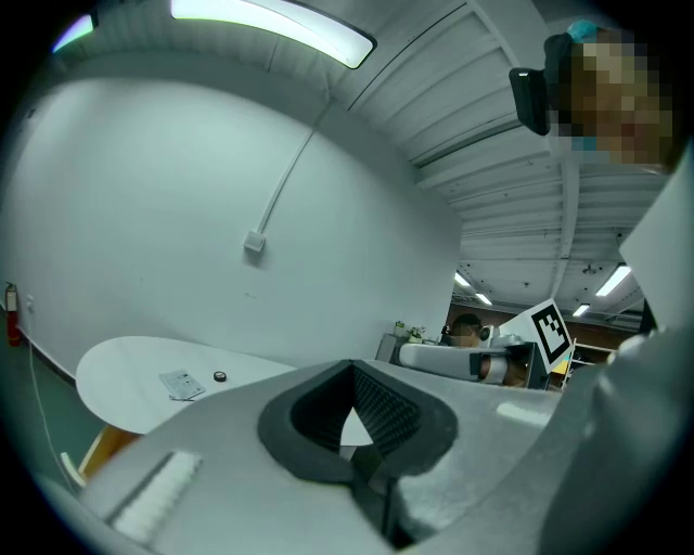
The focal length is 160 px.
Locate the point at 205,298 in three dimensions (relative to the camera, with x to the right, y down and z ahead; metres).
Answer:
(-0.691, 0.094, 0.637)

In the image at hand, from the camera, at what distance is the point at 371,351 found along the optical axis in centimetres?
114.7

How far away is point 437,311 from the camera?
1.549m

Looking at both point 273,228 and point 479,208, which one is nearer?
point 273,228

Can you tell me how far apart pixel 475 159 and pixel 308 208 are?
1234 millimetres

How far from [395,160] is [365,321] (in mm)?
1312

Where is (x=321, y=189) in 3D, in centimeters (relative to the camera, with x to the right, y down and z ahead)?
(-16.3, -53.3, 88.6)

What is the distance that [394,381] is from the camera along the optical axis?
0.085m

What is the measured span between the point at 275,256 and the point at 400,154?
1.345 metres

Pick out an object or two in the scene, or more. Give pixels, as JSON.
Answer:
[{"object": "packet", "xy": [181, 383]}]

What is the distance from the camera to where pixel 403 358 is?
5.74 inches

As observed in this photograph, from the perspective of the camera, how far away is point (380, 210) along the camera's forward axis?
1.107 metres

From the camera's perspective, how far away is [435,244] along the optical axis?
4.810 ft

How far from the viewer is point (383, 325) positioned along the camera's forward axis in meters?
1.188

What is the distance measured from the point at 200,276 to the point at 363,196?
3.474 ft

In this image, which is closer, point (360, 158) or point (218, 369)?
point (218, 369)

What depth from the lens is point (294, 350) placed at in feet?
2.854

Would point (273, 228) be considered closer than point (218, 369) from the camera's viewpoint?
No
